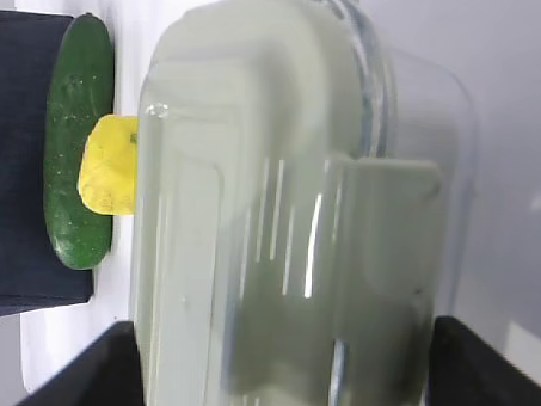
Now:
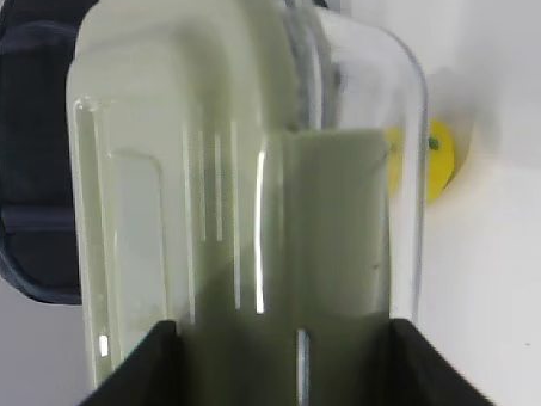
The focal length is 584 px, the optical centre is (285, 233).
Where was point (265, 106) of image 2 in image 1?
moved
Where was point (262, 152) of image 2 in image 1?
moved
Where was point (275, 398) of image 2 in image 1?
moved
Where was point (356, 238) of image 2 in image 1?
moved
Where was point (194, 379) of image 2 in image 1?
on the gripper
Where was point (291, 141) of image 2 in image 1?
moved
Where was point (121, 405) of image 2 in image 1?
on the gripper
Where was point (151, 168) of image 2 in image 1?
moved
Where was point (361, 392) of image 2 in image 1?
on the gripper
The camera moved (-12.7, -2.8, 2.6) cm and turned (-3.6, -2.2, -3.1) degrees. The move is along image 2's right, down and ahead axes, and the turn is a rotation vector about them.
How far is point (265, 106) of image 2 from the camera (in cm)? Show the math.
In image 1: it moved, so can't triangulate
Estimated depth ≈ 8.9 cm
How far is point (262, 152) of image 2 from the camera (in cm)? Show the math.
In image 1: it moved, so can't triangulate
Estimated depth ≈ 8.9 cm
